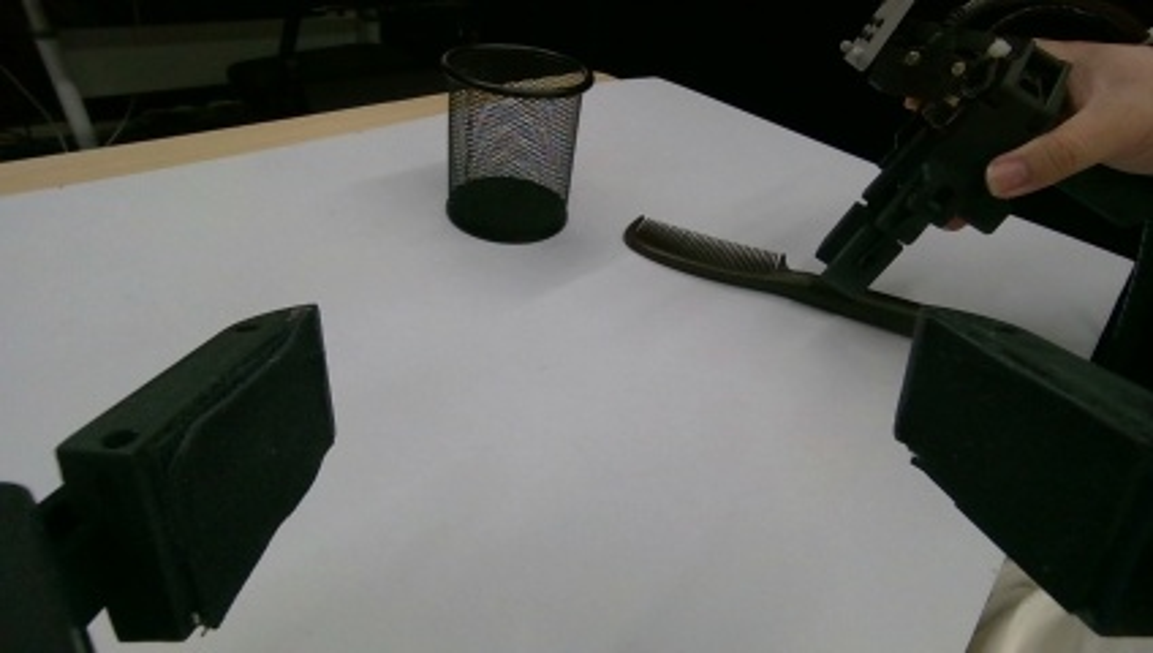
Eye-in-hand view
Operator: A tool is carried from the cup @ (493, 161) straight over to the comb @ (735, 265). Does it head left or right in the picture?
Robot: right
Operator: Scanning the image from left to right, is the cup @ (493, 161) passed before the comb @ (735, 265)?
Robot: yes
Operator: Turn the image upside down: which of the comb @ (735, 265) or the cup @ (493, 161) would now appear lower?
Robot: the cup
